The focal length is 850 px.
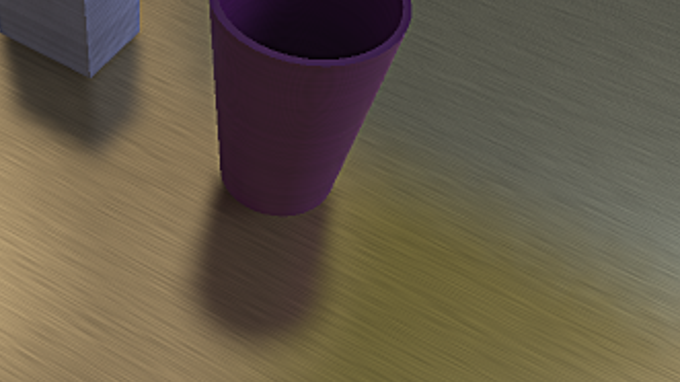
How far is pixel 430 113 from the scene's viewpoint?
0.399 m

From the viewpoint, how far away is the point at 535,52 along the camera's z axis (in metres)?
0.439

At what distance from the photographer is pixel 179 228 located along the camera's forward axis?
333 millimetres

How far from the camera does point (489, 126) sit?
1.313ft

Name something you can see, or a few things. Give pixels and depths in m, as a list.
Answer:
- cup [288,97]: 0.283 m

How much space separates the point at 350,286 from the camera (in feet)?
1.085

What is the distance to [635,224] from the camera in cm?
37.7
